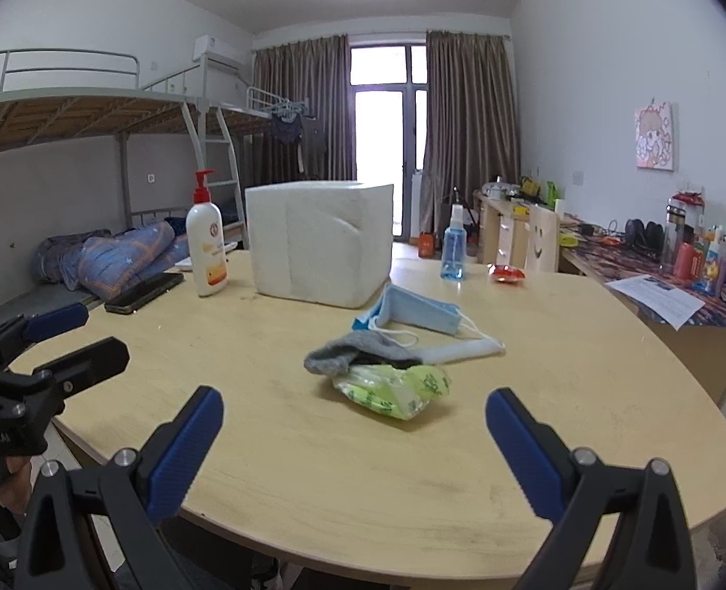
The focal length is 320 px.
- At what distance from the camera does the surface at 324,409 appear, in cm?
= 24.7
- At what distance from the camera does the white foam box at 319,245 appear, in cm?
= 40.3
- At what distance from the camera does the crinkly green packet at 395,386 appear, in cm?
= 22.4
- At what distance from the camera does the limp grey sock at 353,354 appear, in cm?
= 25.6
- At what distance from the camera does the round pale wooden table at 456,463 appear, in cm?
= 19.2
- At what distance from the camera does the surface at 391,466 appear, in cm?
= 19.3
